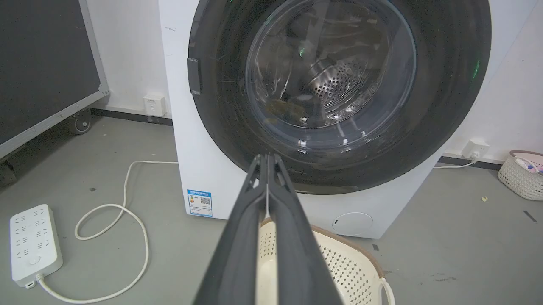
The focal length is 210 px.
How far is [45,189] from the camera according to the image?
69.1cm

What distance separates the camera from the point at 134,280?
49.8cm

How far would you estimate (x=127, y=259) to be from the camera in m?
0.538

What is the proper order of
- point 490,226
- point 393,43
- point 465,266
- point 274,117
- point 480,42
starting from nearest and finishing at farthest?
point 480,42
point 393,43
point 274,117
point 465,266
point 490,226

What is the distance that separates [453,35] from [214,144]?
0.480 m

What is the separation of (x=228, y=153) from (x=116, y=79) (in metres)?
0.943

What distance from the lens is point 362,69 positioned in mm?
398

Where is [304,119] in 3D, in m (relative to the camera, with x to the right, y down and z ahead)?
(0.079, -0.064, 0.466)

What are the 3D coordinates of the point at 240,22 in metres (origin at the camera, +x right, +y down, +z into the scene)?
(-0.048, -0.206, 0.336)

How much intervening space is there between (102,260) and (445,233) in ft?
3.603

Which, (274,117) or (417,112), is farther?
(274,117)

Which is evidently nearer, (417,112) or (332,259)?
(417,112)

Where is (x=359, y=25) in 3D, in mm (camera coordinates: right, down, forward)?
(155, -211, 347)

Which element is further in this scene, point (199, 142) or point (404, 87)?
point (199, 142)

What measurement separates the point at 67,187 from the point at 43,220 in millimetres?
176

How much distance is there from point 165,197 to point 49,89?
0.602m

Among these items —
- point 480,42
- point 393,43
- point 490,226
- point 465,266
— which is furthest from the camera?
point 490,226

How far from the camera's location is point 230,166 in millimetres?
519

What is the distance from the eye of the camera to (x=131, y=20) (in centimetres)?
85.3

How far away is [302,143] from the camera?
0.480 m

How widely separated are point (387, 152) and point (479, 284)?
1.951 feet

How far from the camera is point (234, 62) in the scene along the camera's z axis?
376 millimetres

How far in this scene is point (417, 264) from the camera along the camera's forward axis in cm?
61.8
